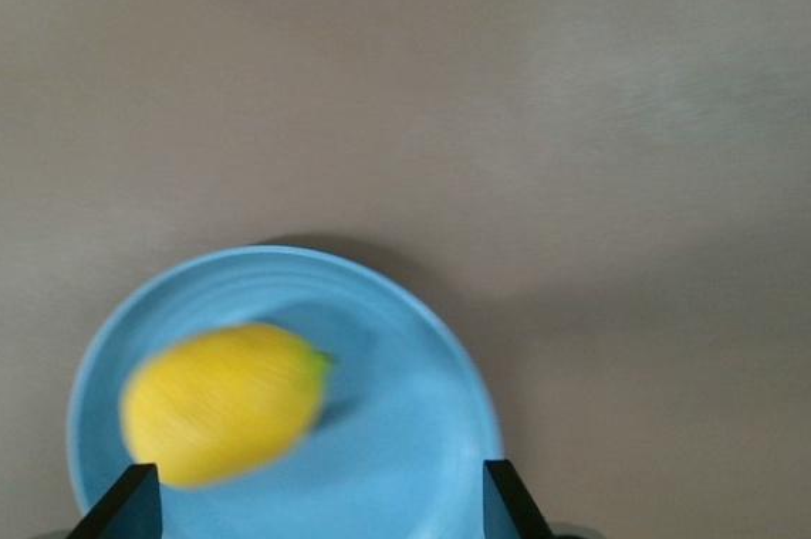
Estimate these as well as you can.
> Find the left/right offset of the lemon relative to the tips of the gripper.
0.040 m to the left.
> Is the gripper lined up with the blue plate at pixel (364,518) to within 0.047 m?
No.
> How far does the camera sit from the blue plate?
0.262 m.
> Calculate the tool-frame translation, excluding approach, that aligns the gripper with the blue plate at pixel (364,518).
0.014 m to the right, 0.071 m down.
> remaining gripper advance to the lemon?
0.046 m.
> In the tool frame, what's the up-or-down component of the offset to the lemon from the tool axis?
0.004 m up.
